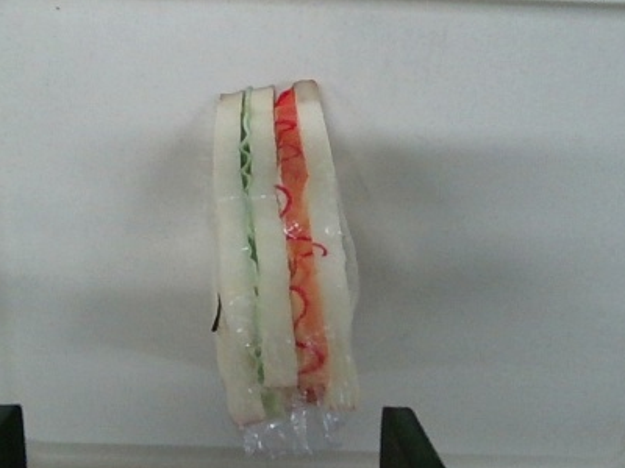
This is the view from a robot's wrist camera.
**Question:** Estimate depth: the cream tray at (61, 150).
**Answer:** Roughly 28.0 cm from the viewpoint.

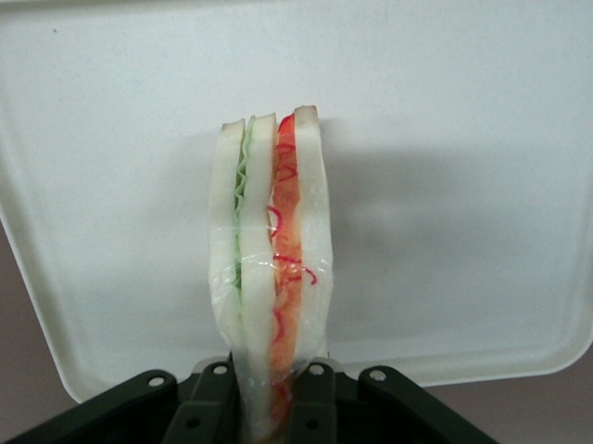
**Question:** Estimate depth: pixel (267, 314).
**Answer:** Roughly 12.8 cm from the viewpoint.

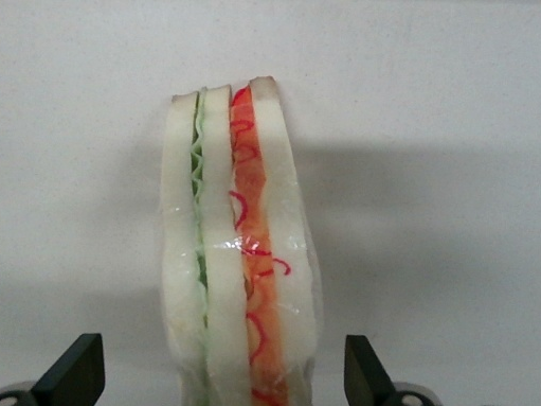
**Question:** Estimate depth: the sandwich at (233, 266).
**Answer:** Roughly 13.1 cm from the viewpoint.

